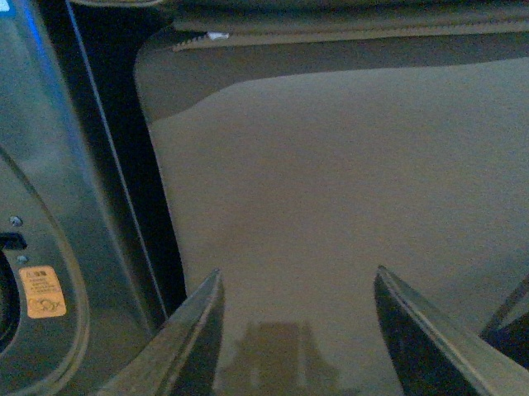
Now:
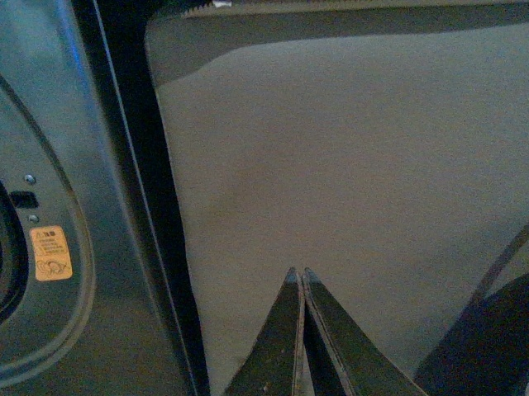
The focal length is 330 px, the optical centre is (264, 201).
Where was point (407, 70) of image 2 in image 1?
[413, 101]
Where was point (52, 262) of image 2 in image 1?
[45, 301]
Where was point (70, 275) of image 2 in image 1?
[64, 312]
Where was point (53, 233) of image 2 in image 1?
[44, 273]
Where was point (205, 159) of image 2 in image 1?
[203, 194]
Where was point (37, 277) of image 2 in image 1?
[29, 315]
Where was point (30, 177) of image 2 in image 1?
[17, 219]
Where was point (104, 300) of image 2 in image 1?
[101, 335]
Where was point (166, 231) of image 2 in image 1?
[163, 262]
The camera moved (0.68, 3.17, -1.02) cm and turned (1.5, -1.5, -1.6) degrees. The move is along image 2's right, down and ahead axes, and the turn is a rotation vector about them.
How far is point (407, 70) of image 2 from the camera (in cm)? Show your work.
Same point in image 1: (413, 101)
Lens distortion: small
With the camera's turn undone = (413, 101) rotated by (-1.5, 1.5, 1.6) degrees = (425, 114)
Disparity in y = 114 − 70 = 44 px
Pixels from centre = 114 − 201 = -87 px
Depth = (focal length × move down − pixels from centre × move ahead) / disparity = (330 × 3.17 − (-87) × (-1.02)) / 44 = (1046.1 − 88.74) / 44 = 957.36 / 44 = 21.8 cm
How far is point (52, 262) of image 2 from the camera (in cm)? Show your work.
Same point in image 1: (45, 301)
Lens distortion: small
With the camera's turn undone = (45, 301) rotated by (-1.5, 1.5, 1.6) degrees = (53, 303)
Disparity in y = 303 − 262 = 41 px
Pixels from centre = 303 − 201 = 102 px
Depth = (focal length × move down − pixels from centre × move ahead) / disparity = (330 × 3.17 − 102 × (-1.02)) / 41 = (1046.1 − (-104.04)) / 41 = 1150.14 / 41 = 28.1 cm
